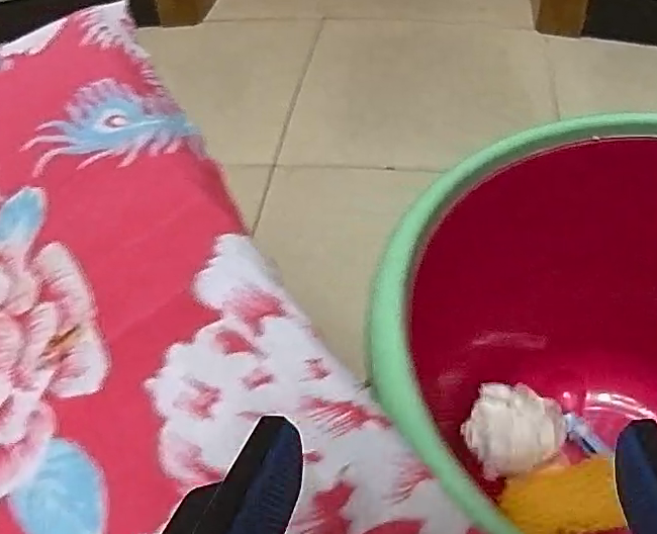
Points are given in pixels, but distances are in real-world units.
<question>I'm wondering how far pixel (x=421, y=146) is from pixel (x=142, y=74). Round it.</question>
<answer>They're about 81 centimetres apart.</answer>
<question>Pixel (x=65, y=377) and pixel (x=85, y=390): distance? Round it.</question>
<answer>Roughly 1 centimetre in a straight line.</answer>
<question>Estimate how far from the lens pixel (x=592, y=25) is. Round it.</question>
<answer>I'd say 122 centimetres.</answer>
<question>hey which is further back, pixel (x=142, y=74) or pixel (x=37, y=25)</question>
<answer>Pixel (x=37, y=25) lies farther out.</answer>
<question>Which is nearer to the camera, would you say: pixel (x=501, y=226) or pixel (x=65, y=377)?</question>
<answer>That would be pixel (x=65, y=377).</answer>
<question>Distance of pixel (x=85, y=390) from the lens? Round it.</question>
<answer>About 19 centimetres from the camera.</answer>
